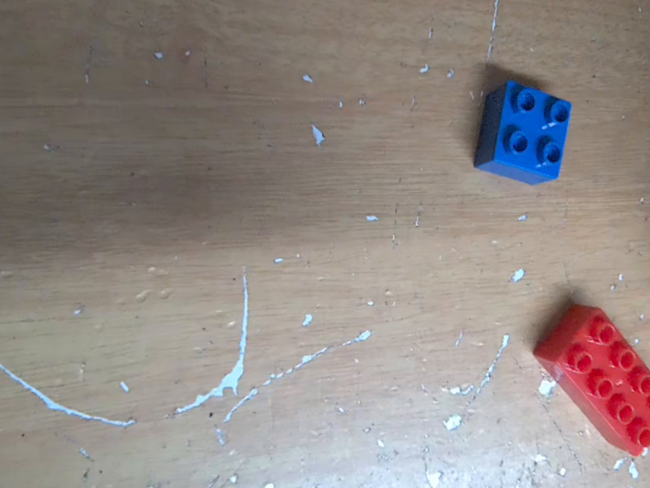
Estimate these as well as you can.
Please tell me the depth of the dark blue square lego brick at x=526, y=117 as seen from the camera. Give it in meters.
It's about 0.218 m away.
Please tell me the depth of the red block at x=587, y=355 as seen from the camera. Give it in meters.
It's about 0.232 m away.
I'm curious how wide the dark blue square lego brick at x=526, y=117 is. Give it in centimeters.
It measures about 3.7 cm.
